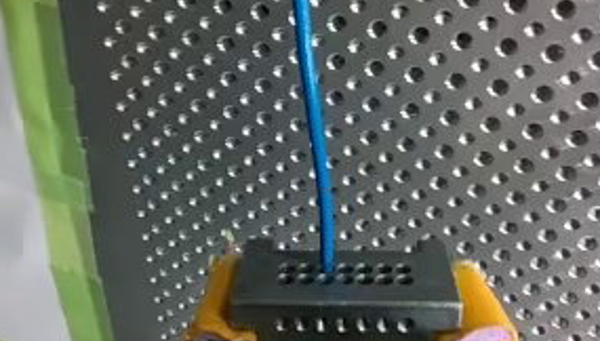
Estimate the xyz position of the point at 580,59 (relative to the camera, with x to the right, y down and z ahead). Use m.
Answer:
(0.124, -0.049, 0.276)

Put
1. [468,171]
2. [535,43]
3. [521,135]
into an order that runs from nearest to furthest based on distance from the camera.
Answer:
[535,43] < [521,135] < [468,171]

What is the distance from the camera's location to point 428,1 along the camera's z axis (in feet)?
0.943

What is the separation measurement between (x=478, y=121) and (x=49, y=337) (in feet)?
1.408

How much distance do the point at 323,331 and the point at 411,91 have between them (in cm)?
21.8

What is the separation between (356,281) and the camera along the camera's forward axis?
0.115 m

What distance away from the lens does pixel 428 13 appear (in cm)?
28.9

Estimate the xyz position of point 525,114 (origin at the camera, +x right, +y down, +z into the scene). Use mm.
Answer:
(108, -27, 298)

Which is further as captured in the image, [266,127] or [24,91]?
[24,91]

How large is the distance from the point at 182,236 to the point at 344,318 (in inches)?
12.99

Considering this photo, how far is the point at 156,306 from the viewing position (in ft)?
1.572

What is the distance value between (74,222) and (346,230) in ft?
0.666

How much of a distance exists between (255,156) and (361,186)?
0.210 ft

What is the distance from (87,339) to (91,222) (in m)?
0.140

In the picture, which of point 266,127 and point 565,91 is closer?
point 565,91

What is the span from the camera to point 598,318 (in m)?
0.347

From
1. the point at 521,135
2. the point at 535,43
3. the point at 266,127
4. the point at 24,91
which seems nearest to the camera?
the point at 535,43

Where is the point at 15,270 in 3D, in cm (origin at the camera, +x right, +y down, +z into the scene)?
(-22.5, 8.0, 51.8)

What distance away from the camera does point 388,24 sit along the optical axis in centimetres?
29.9

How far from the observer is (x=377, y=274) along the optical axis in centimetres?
11.6

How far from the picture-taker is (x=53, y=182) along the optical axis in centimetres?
44.2

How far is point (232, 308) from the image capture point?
112mm

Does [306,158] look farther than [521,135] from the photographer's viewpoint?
Yes
